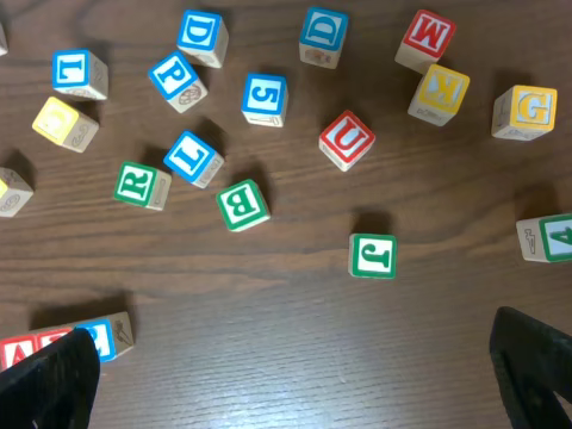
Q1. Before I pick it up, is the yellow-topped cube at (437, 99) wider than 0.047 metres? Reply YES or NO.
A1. NO

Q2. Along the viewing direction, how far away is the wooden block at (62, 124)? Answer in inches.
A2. Close to 11.7 inches.

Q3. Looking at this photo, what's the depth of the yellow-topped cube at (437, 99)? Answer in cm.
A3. I'd say 27.7 centimetres.

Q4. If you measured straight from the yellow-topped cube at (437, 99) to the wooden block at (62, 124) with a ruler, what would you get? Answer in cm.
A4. I'd say 28.3 centimetres.

